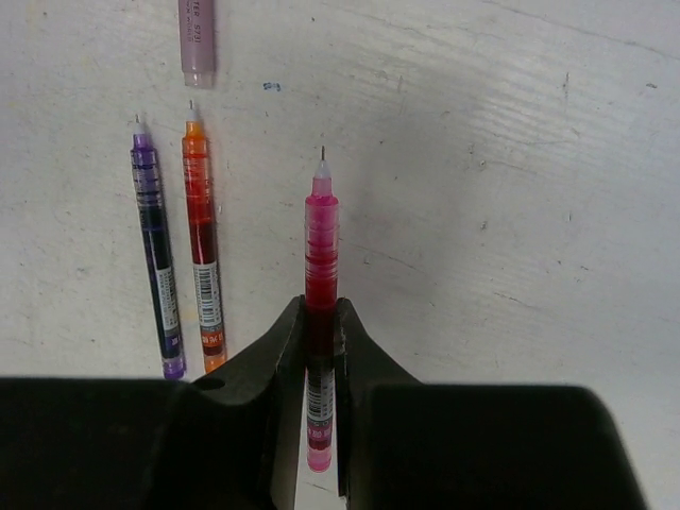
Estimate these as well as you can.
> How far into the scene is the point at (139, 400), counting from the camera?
3.4 cm
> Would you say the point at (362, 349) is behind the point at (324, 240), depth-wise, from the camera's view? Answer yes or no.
no
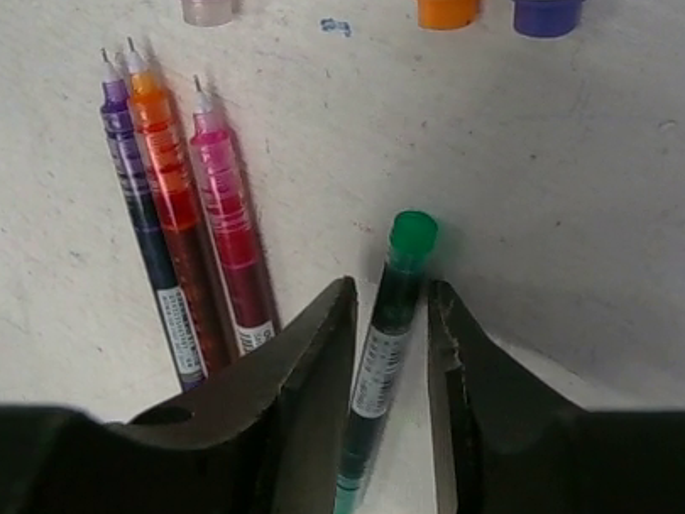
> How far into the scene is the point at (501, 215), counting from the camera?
13.1 cm
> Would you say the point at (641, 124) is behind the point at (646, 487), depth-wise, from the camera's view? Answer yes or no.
yes
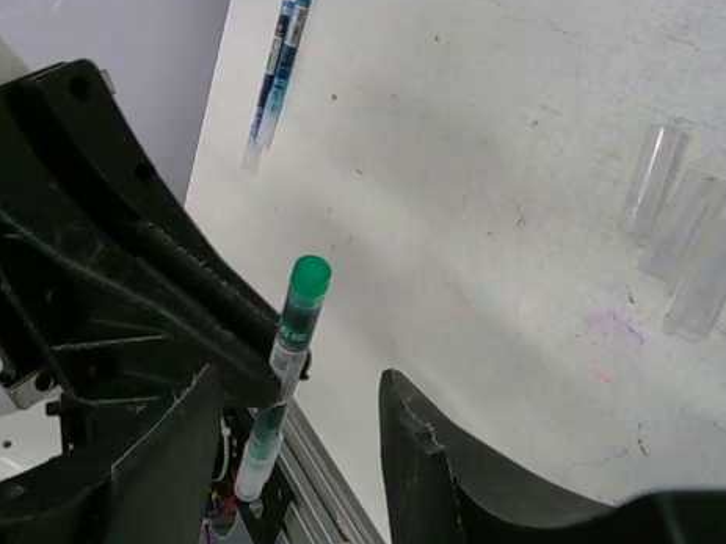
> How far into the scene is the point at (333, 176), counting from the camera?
43.4 cm
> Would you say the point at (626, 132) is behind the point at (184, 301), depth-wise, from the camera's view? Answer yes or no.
yes
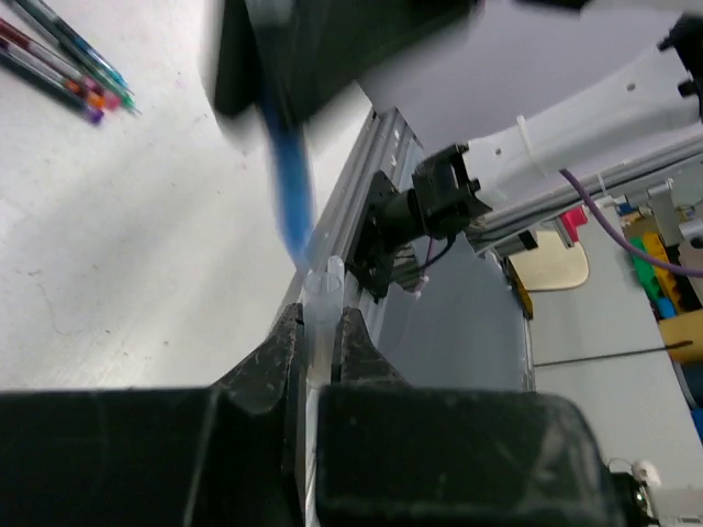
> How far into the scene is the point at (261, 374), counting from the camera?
8.7 cm
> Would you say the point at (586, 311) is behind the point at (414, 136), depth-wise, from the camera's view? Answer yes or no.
yes
